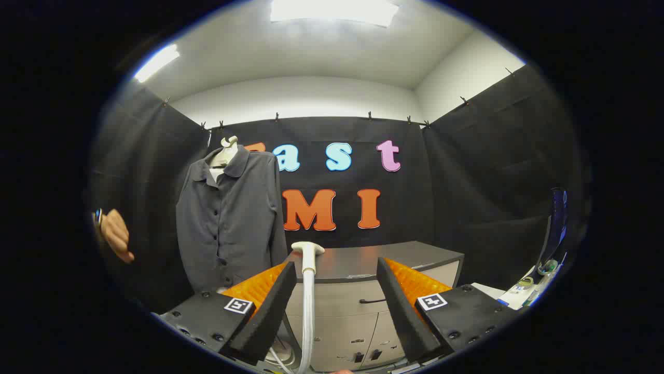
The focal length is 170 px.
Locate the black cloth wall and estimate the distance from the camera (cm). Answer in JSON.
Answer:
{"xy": [467, 187], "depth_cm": 97.7}

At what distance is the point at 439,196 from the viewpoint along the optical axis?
126.2 cm

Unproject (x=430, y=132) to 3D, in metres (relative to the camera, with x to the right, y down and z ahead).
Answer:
(0.878, -0.668, 1.336)

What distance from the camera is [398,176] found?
4.334ft

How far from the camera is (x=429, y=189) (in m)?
1.32

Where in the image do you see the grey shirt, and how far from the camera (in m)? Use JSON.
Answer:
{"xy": [228, 223], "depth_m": 0.481}

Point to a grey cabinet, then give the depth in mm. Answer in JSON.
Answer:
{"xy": [363, 311], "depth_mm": 361}

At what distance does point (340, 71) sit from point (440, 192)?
92.17 inches

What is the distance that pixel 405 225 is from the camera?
127.3cm

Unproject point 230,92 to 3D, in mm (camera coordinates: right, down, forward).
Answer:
(-1696, -1845, 1804)

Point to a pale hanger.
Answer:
(226, 150)

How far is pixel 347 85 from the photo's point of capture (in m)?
2.00

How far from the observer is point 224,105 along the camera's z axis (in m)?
1.73

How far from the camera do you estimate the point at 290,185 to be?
124.3cm

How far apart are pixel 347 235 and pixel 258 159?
0.93 meters

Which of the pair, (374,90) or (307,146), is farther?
(374,90)

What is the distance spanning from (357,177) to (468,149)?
917 millimetres

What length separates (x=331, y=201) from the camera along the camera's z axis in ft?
4.14

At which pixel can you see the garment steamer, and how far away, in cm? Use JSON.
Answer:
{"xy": [308, 291], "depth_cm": 30.8}

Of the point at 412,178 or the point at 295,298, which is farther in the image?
the point at 412,178

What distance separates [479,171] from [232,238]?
1.44m
